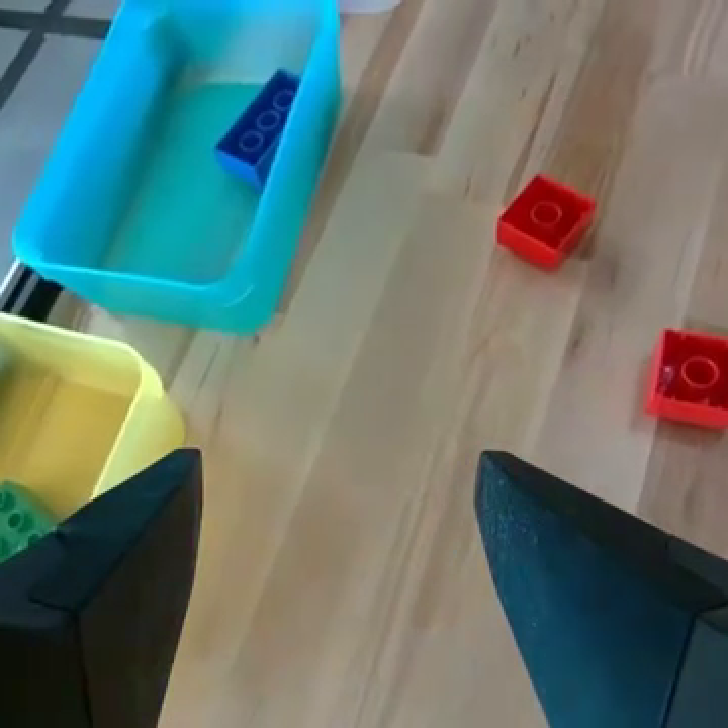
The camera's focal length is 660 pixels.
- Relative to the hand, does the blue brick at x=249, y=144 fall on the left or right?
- Left.
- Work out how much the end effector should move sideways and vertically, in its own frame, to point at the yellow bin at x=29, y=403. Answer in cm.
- Left: 15.4 centimetres, down: 8.3 centimetres.
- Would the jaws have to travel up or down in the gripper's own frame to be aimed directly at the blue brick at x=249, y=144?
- Up.
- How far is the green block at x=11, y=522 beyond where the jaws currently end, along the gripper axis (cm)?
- About 17.0 centimetres.
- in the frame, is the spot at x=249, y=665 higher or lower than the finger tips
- Lower.
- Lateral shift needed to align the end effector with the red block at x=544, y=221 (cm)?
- Right: 10.6 centimetres.
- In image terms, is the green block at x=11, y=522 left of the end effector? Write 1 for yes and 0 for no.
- 1
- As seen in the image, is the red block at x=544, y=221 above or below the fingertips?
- Above.
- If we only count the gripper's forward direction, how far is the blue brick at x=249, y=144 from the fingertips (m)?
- About 0.278 metres.
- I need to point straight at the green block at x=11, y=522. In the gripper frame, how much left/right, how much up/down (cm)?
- Left: 14.4 centimetres, down: 11.9 centimetres.
